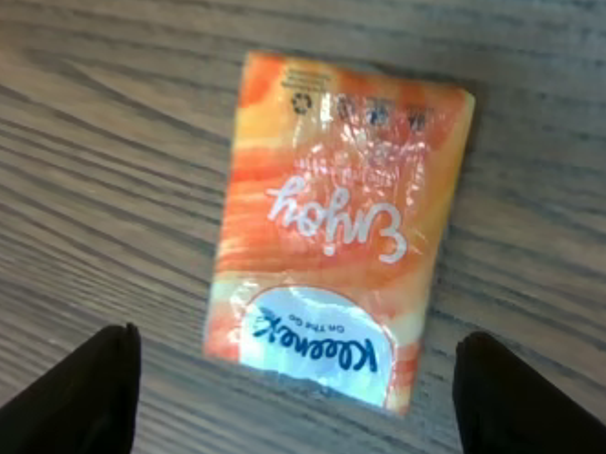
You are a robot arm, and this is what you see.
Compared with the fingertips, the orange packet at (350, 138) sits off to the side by 1.0 cm to the right.
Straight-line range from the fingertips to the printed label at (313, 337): 4.0 cm.
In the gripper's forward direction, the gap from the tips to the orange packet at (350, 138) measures 4.5 cm.
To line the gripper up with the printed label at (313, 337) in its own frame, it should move 0.3 cm to the right and 2.5 cm down.
